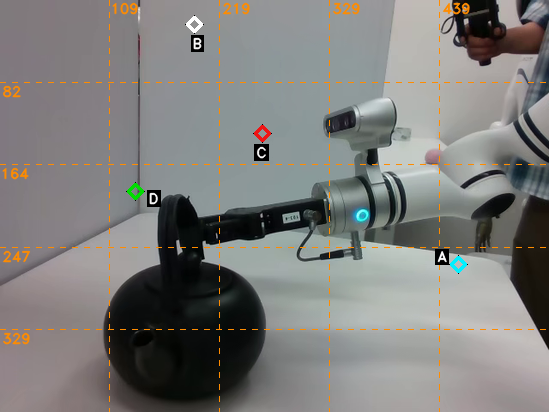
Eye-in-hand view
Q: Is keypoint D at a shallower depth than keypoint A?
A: No
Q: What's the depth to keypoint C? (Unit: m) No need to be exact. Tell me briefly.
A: Looks like 0.86m.
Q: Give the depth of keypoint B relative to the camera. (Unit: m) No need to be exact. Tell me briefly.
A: Maybe 0.84m.
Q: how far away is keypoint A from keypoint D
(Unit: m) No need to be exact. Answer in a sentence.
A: The distance is about 0.54m.
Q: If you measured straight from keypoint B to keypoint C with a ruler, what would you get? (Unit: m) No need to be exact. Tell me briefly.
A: Just about 0.20m.
